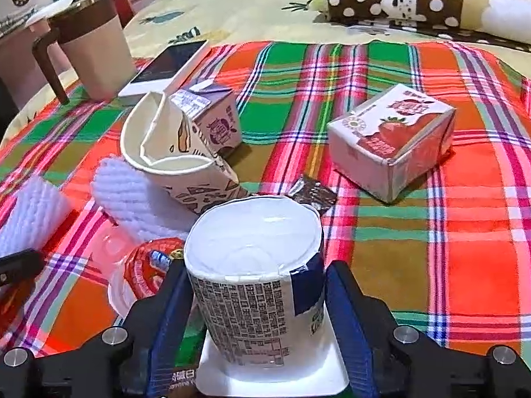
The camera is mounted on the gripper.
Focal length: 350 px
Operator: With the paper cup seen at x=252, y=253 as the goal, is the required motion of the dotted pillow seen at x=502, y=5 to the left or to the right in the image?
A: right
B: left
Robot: B
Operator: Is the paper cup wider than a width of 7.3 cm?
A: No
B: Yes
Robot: A
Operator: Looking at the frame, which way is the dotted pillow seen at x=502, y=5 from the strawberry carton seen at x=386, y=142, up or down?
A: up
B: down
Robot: A
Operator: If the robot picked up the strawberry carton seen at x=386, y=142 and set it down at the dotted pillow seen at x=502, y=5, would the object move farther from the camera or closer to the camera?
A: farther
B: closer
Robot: A
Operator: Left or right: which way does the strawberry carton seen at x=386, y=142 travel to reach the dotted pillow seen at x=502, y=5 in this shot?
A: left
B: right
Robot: B
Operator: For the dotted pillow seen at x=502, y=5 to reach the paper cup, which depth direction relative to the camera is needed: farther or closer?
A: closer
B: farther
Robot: A
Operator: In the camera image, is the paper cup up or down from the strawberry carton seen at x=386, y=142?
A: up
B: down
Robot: B
